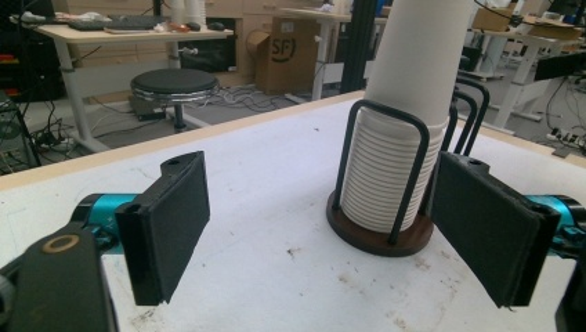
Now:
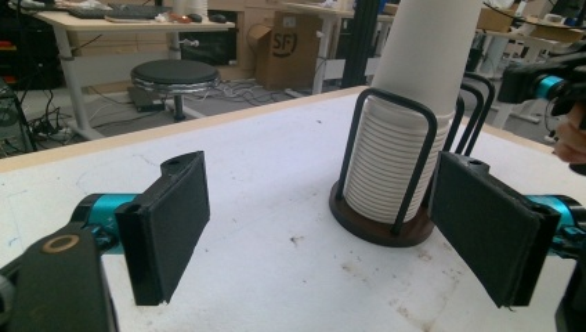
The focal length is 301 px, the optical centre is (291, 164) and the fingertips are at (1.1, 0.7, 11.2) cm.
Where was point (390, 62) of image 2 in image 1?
[381, 74]
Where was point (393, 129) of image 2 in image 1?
[386, 140]
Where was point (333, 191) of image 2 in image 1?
[330, 201]
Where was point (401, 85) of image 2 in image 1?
[392, 96]
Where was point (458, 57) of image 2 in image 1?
[448, 67]
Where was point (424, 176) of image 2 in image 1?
[419, 185]
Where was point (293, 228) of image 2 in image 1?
[290, 240]
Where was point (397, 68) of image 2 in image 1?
[388, 80]
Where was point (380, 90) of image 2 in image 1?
[372, 101]
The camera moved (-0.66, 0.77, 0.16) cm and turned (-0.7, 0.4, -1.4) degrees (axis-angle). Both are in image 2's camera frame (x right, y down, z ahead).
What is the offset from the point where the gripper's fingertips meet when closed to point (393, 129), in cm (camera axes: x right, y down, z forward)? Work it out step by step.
In image 1: (386, 140)
Lens distortion: small
Without the rotation = (386, 140) rotated by (0.7, -0.4, 1.4) degrees = (384, 139)
Shift in y = 139 − 129 = 10 px
Pixels from centre = 139 − 164 = -25 px
Depth = (focal length × move down − pixels from centre × move ahead) ÷ shift = (301 × 0.77 − (-25) × 0.16) ÷ 10 = (231.77 − (-4)) ÷ 10 = 235.77 ÷ 10 = 23.6 cm
Right of the camera = (x − centre x) × depth ÷ focal length = (393 − 291) × 23.6 ÷ 301 = 8.0 cm
Down from the camera = (y − centre y) × depth ÷ focal length = (129 − 164) × 23.6 ÷ 301 = -2.7 cm
From the fingertips = (right, down, depth) − fingertips = (8.0, -2.7, 23.6) − (1.1, 0.7, 11.2) = (6.9, -3.4, 12.4) cm
Is that point where the fingertips would close? no
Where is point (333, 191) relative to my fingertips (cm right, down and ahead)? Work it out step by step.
In image 1: (330, 201)
Lens distortion: small
Without the rotation = (330, 201) rotated by (0.7, -0.4, 1.4) degrees = (327, 198)
Shift in y = 198 − 191 = 7 px, too small to triangulate
Depth by eye ≈ 31.1 cm
Right of the camera = (x − centre x) × depth ÷ focal length = (333 − 291) × 31.1 ÷ 301 = 4.3 cm
Down from the camera = (y − centre y) × depth ÷ focal length = (191 − 164) × 31.1 ÷ 301 = 2.8 cm
From the fingertips = (right, down, depth) − fingertips = (4.3, 2.8, 31.1) − (1.1, 0.7, 11.2) = (3.2, 2.1, 19.9) cm
Is that point where the fingertips would close? no
